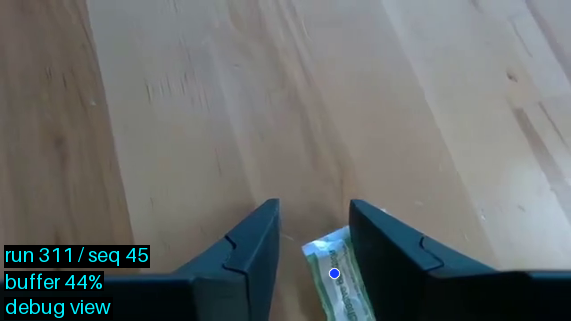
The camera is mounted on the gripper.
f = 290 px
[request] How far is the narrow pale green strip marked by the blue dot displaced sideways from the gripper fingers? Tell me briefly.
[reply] 0.4 cm to the right.
